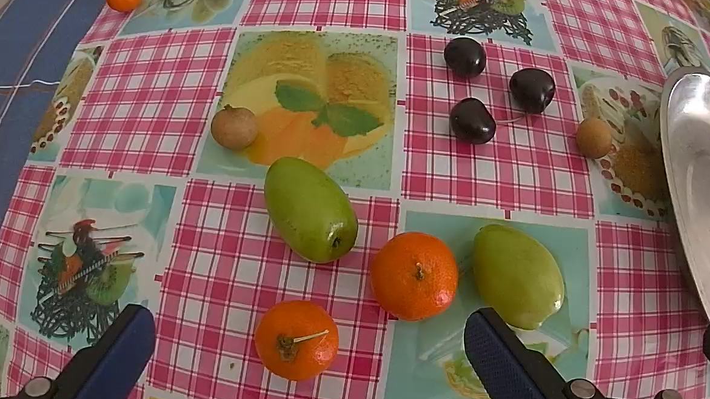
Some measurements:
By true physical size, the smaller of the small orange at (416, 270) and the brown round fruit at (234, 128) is the brown round fruit.
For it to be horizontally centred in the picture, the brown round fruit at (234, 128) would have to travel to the right.
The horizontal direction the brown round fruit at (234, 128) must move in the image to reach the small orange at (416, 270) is right.
